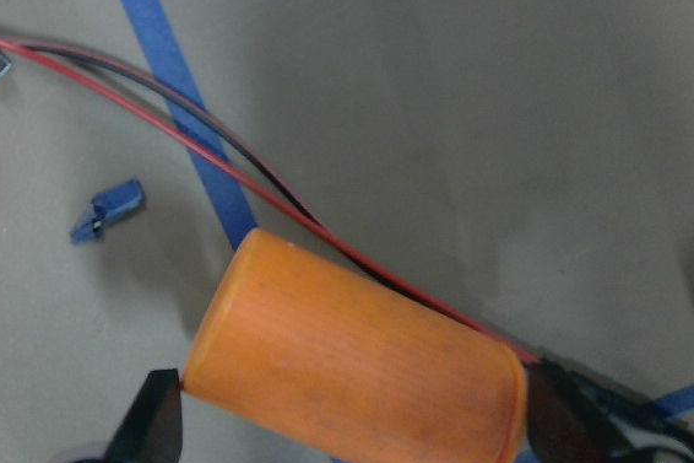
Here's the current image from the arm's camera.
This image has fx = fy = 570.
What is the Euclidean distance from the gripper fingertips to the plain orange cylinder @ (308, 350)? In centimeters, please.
3.9
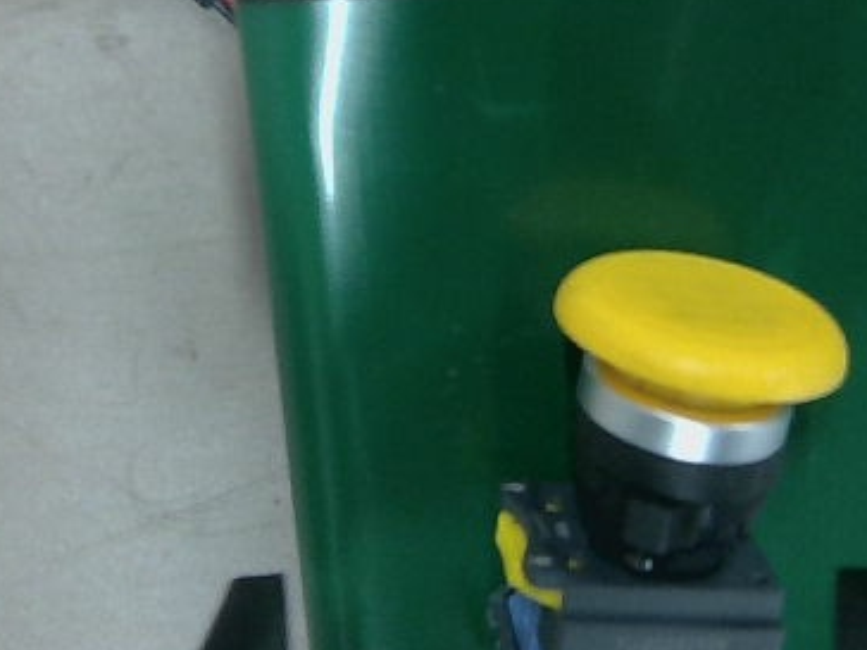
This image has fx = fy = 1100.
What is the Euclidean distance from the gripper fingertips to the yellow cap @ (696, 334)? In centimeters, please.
4.7
